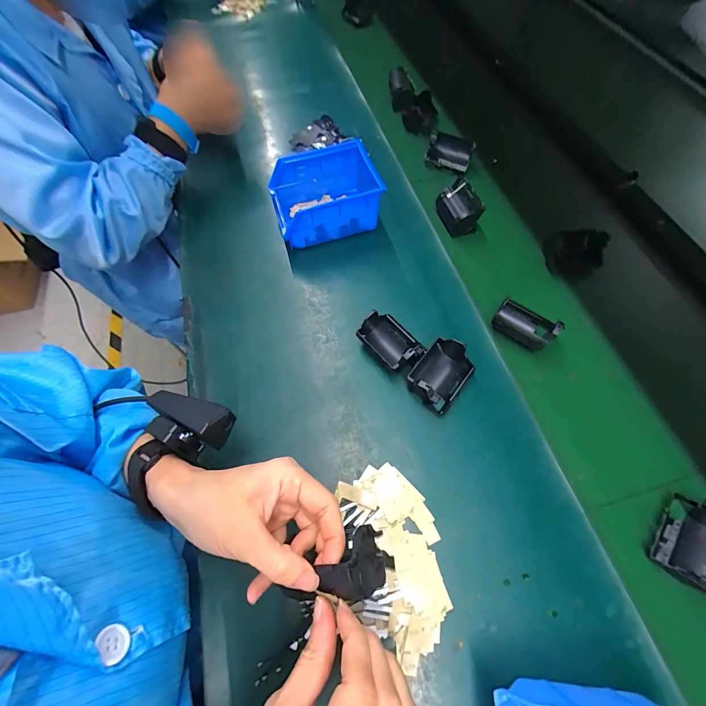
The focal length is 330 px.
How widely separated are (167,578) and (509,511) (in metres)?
0.293

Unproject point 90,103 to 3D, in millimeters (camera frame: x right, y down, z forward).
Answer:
(-357, -340, 449)

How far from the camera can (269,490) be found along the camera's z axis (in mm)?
224

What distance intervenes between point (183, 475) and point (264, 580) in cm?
9.1

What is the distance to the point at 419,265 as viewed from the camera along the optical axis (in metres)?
0.437

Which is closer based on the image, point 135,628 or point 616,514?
point 135,628

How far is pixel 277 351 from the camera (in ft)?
1.311

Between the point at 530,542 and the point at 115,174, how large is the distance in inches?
25.34

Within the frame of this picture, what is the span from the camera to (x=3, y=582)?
0.163m

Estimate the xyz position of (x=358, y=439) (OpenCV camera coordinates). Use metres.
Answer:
(0.006, 0.092, 0.350)

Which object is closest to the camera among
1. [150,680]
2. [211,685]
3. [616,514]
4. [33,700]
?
[33,700]

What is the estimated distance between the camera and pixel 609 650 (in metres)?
0.270

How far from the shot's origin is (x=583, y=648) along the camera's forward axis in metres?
0.272

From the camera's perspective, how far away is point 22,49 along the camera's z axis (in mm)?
368

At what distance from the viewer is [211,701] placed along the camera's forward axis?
10.15 inches

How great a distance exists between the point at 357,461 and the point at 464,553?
126 mm

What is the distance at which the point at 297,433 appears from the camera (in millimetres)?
352

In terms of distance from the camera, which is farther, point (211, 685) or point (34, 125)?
point (34, 125)

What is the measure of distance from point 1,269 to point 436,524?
6.424ft

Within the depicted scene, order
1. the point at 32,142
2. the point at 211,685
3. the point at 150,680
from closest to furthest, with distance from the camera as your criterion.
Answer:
the point at 150,680 < the point at 211,685 < the point at 32,142

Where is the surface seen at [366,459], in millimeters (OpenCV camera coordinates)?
(14, 110, 340)

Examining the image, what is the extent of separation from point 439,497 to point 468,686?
13.9cm

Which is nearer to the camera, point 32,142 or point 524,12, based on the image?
point 32,142
